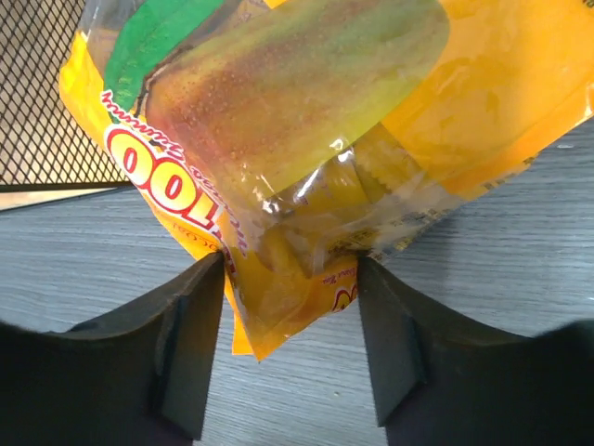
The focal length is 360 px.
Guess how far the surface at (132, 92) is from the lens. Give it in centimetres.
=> 10.5
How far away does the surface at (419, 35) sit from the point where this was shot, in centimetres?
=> 8.5
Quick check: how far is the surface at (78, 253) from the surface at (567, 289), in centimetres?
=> 27.8
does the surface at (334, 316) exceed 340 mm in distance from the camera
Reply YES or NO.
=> NO.
